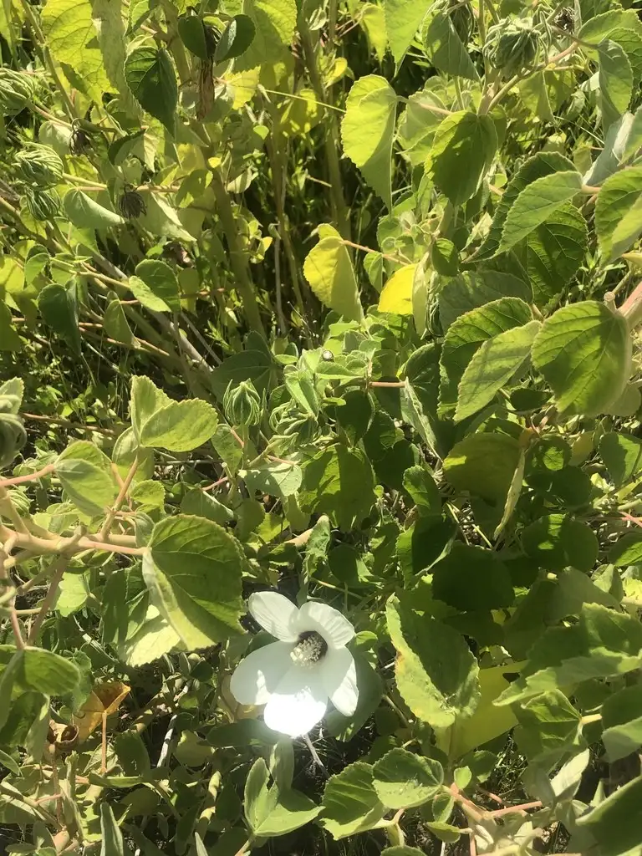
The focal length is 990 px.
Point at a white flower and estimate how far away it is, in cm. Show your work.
Location: (297, 665)
Endpoints: (287, 598), (298, 736)
Size in the image = sqrt((298 - 287)**2 + (736 - 598)**2) = 138 px
Physical size ~ 7.3 cm
Depth = focal length * physical size / size in the image = 990 * 7.3 / 138 = 52.4 cm
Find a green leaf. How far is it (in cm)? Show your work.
Location: (196, 578)
Endpoints: (177, 516), (215, 643)
Size in the image = sqrt((215 - 177)**2 + (643 - 516)**2) = 133 px
Physical size ~ 6.0 cm
Depth = focal length * physical size / size in the image = 990 * 6.0 / 133 = 44.7 cm
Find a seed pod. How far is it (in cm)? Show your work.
Location: (512, 45)
Endpoints: (497, 70), (529, 18)
Size in the image = sqrt((529 - 497)**2 + (70 - 18)**2) = 61 px
Physical size ~ 2.9 cm
Depth = focal length * physical size / size in the image = 990 * 2.9 / 61 = 47.1 cm
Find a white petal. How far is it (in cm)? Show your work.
Location: (341, 680)
Endpoints: (334, 649), (348, 715)
Size in the image = sqrt((348 - 334)**2 + (715 - 649)**2) = 67 px
Physical size ~ 3.5 cm
Depth = focal length * physical size / size in the image = 990 * 3.5 / 67 = 51.7 cm
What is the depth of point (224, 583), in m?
0.449
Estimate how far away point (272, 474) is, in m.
0.588
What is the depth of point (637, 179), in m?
0.424
